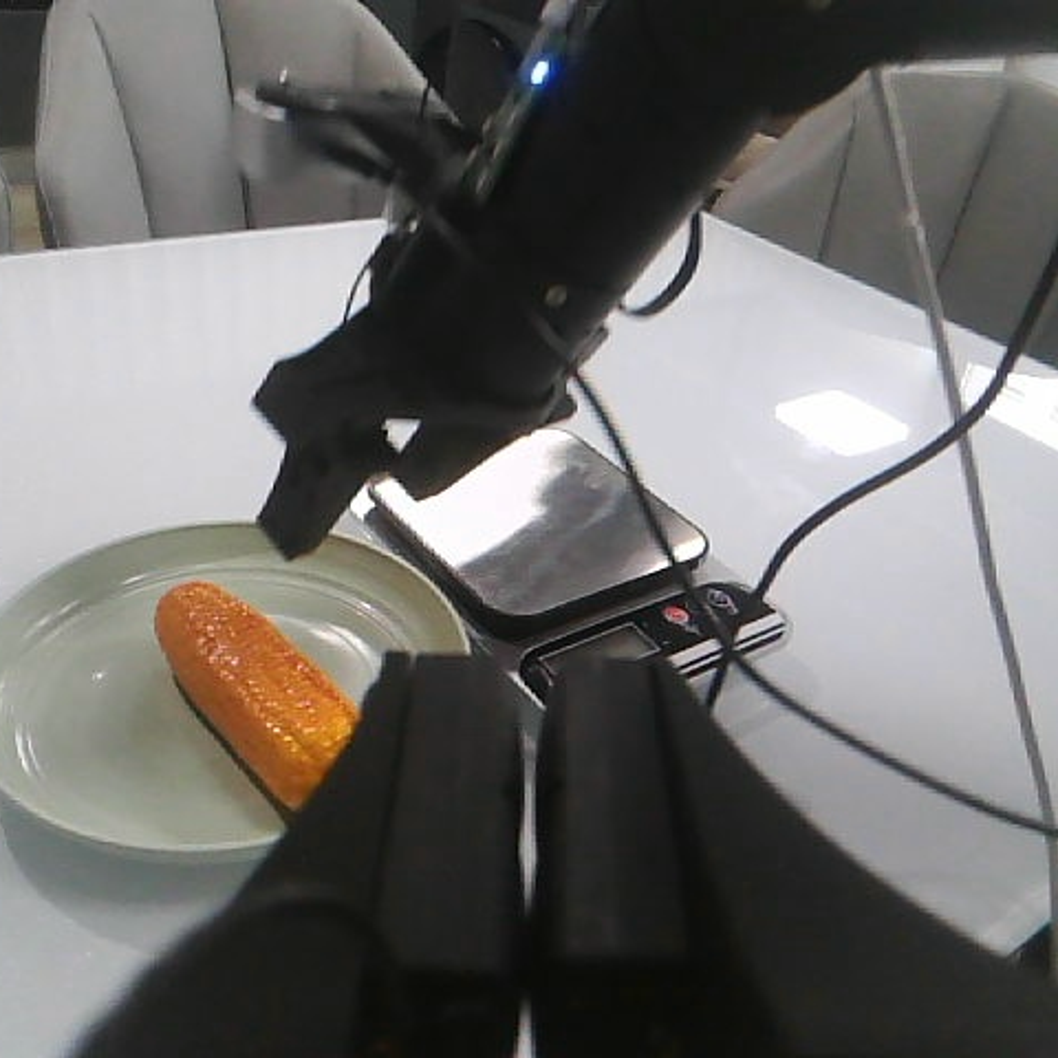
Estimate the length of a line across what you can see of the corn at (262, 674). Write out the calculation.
Actual size: about 4.6 cm
Opposite edges: (204, 724), (296, 645)
Apparent size = sqrt((296 - 204)^2 + (724 - 645)^2) = 121 px
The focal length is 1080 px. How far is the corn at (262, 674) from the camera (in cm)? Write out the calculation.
Distance from the camera = focal length * actual size / apparent size = 1080 * 4.6 / 121 = 41.1 cm
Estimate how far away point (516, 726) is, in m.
0.098
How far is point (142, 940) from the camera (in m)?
0.362
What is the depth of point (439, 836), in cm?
8.0
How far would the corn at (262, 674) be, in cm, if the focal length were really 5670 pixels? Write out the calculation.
Distance from the camera = focal length * actual size / apparent size = 5670 * 4.6 / 121 = 215.6 cm
